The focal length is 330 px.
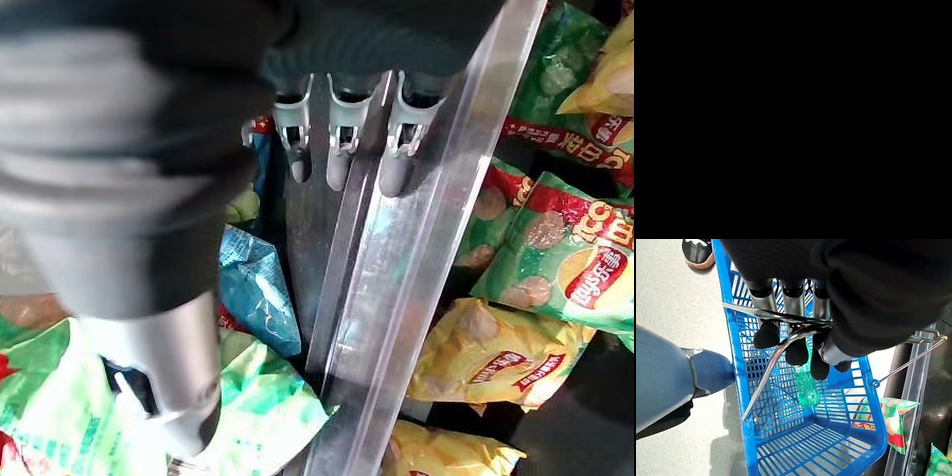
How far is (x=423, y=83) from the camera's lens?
0.359ft

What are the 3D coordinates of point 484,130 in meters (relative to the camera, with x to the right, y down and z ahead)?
(0.066, -0.042, 0.139)

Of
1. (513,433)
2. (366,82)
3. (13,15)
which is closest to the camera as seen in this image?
(13,15)

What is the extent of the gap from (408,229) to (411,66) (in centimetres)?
8.5

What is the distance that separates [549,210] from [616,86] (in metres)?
0.119

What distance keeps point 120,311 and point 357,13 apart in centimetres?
6.8

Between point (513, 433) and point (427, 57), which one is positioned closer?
point (427, 57)

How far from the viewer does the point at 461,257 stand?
438mm

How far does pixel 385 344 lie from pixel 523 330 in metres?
0.313

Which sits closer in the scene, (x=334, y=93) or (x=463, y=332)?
(x=334, y=93)

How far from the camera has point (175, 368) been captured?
67 millimetres

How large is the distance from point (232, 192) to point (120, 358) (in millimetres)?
40

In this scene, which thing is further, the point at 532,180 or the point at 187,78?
the point at 532,180

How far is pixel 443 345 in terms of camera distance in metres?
0.424

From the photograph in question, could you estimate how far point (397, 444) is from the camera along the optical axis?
20.51 inches

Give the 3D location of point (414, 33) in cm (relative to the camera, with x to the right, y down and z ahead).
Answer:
(2.0, -4.2, 7.3)

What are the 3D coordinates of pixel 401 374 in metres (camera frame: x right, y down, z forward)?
(0.046, 0.074, 0.180)

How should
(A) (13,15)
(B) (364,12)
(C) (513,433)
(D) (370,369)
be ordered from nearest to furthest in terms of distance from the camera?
(A) (13,15)
(B) (364,12)
(D) (370,369)
(C) (513,433)

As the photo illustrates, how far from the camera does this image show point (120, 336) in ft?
0.200

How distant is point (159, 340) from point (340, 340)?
14.1 cm

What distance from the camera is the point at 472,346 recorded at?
411 mm

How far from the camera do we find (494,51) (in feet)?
0.432

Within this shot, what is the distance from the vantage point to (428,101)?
0.388ft
